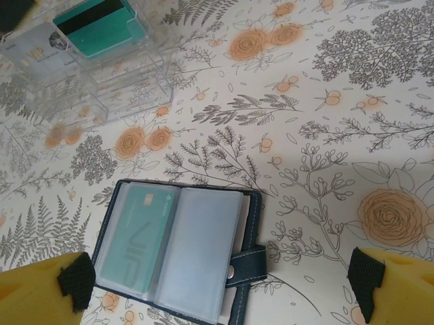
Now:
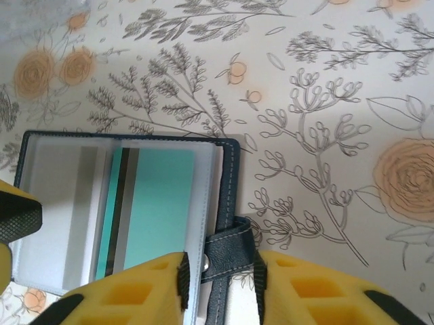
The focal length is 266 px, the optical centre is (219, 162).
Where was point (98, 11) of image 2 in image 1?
[177, 105]
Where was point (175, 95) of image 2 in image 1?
[224, 158]
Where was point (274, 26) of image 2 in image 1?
[291, 117]
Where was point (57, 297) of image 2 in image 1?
[128, 299]
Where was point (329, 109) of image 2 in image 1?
[327, 169]
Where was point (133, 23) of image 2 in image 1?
[199, 113]
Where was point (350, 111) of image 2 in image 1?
[340, 170]
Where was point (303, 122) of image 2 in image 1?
[309, 177]
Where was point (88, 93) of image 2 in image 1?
[165, 156]
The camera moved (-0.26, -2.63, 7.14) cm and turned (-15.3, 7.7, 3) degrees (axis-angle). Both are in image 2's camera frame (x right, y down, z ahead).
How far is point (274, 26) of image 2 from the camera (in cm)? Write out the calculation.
In image 1: (291, 117)
Lens distortion: small
Corrected for the turn = (291, 117) rotated by (15.3, -7.7, -3) degrees = (254, 38)
Parallax in x = 254 − 274 = -20 px
Pixels from centre = 254 − 219 = 35 px
Depth = (focal length × move right − pixels from centre × move ahead) / parallax = (266 × (-0.26) − 35 × 7.14) / (-20) = (-69.16 − 249.9) / (-20) = -319.06 / (-20) = 16.0 cm
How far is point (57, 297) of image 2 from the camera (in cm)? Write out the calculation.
In image 1: (128, 299)
Lens distortion: small
Corrected for the turn = (128, 299) rotated by (15.3, -7.7, -3) degrees = (102, 228)
Parallax in y = 228 − 297 = -69 px
Pixels from centre = 228 − 162 = 66 px
Depth = (focal length × move down − pixels from centre × move ahead) / parallax = (266 × (-2.63) − 66 × 7.14) / (-69) = (-699.58 − 471.24) / (-69) = -1170.82 / (-69) = 17.0 cm
